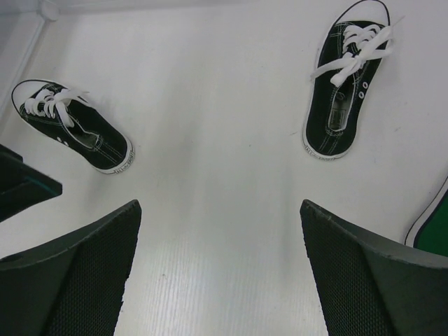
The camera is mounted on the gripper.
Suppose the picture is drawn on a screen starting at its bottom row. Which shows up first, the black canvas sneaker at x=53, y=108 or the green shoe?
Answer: The green shoe
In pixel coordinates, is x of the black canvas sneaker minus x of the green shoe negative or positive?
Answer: Negative
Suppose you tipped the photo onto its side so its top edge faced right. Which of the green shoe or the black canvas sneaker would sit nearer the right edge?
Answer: The black canvas sneaker
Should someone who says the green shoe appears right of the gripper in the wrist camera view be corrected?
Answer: No
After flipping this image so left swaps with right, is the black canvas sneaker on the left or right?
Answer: Right
